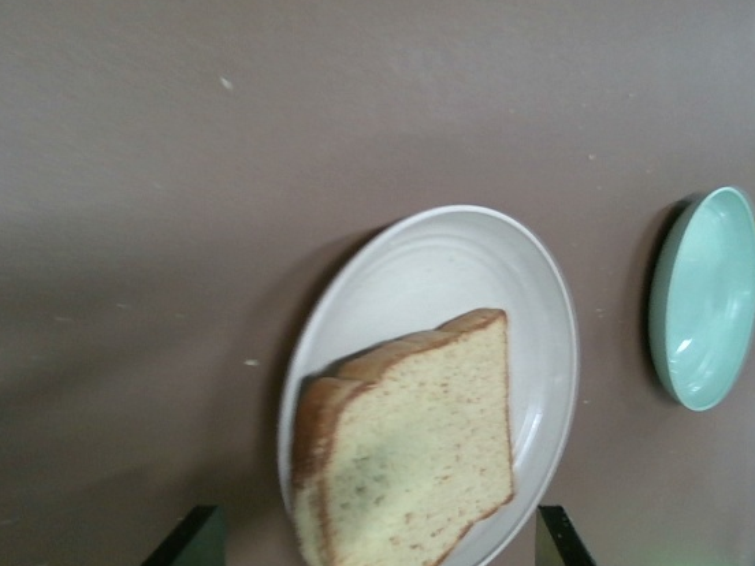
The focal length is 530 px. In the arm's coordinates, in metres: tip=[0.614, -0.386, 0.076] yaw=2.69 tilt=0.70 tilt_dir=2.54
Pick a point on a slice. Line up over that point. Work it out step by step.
Slice: pixel (402, 446)
Where the gripper would land: (303, 461)
Offset right in the picture ≈ 0.050 m
Offset up in the picture ≈ -0.010 m (measured in the arm's xy plane; from this camera angle, the point appears above the landing spot)
Picture right, in the arm's axes = (cos(yaw), sin(yaw)) = (cos(2.69), sin(2.69)) = (-0.900, 0.436)
Picture up, in the arm's axes = (-sin(yaw), cos(yaw)) = (-0.436, -0.900)
Move = offset right × picture right + offset up × picture up = 0.050 × (-0.900, 0.436) + (-0.010) × (-0.436, -0.900) = (-0.041, 0.031) m
New position = tip + move = (0.614, -0.386) + (-0.041, 0.031) = (0.573, -0.355) m
Distance to move = √((-0.041)² + 0.031²) = 0.051 m
Lined up to begin with (within 0.02 m)? 0.051 ≥ 0.02, so no
